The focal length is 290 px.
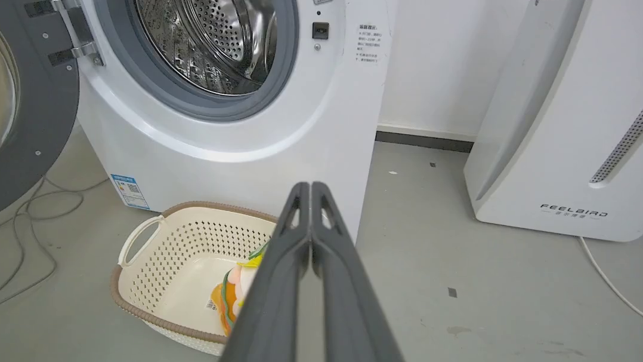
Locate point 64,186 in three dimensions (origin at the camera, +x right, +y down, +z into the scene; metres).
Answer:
(-0.795, 0.016, 0.847)

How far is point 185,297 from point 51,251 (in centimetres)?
39.3

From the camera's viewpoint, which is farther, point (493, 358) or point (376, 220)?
point (376, 220)

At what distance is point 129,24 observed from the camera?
1.599 ft

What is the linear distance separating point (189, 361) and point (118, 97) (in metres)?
0.510

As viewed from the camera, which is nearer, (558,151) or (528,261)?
(558,151)

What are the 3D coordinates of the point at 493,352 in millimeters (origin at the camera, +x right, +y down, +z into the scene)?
(315, 315, 553)

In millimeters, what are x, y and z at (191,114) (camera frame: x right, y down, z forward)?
(-248, -125, 539)

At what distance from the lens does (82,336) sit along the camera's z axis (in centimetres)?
52.7

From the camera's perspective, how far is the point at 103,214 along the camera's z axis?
76.3 cm

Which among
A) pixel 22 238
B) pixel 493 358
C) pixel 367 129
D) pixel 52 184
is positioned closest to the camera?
pixel 367 129

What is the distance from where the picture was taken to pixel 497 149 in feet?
2.288

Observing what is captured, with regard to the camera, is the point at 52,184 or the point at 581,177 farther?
the point at 52,184

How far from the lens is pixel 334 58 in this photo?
422mm

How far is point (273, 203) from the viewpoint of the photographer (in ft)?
2.022

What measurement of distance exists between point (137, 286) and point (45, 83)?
0.369 meters

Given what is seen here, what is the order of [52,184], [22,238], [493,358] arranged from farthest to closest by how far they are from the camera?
[52,184]
[22,238]
[493,358]

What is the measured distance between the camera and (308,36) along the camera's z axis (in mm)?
411

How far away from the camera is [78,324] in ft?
1.781

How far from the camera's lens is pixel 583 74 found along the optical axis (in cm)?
49.6

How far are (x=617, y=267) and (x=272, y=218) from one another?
2.629ft

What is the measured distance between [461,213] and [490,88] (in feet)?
1.248

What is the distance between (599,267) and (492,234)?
0.233 metres
